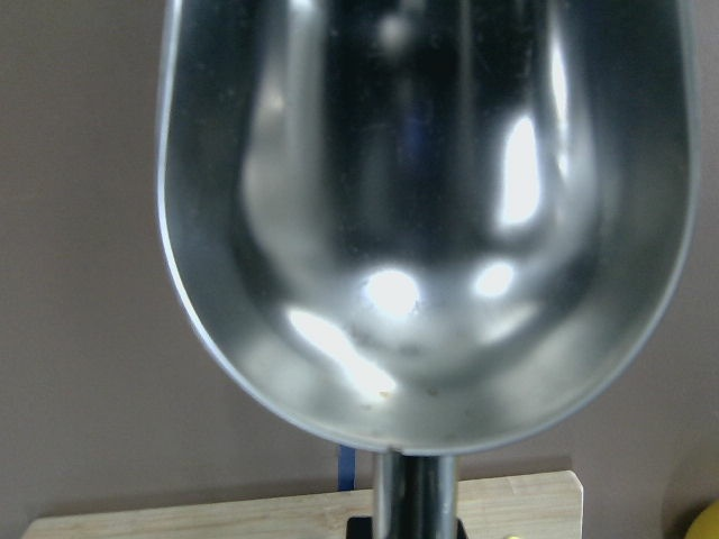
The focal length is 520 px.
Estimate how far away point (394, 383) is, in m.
0.124
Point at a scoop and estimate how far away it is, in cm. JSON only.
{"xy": [425, 199], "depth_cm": 14.3}
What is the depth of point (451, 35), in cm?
14.1
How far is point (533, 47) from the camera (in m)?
0.138
